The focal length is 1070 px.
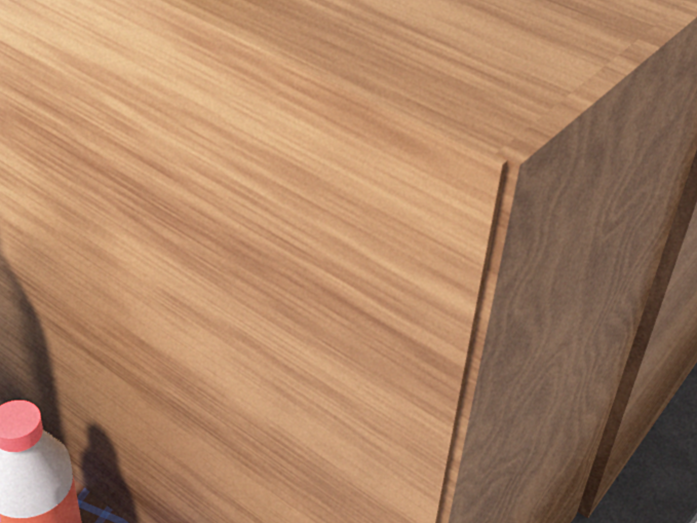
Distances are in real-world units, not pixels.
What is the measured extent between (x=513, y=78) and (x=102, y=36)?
0.648ft

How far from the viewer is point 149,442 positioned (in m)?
0.690

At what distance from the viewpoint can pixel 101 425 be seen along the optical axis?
0.726 meters

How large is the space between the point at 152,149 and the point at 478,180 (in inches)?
7.57

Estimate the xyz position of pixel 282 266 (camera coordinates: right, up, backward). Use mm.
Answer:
(-31, -2, -499)

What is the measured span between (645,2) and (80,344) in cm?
40.3

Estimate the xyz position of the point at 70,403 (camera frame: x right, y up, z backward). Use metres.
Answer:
(-0.193, -0.098, -0.741)

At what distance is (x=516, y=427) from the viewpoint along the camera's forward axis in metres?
0.548

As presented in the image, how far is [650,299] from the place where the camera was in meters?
0.662

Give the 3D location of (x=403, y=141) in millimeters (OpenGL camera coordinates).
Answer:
(21, 46, -407)

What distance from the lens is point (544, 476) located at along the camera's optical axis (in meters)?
0.656

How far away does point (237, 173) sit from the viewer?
0.484 m

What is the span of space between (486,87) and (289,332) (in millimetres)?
167

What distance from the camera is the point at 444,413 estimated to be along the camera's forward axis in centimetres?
47.6

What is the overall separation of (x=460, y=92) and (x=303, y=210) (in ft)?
0.304

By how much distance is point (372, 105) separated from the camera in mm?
408

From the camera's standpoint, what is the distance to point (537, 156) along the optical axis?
0.391 meters
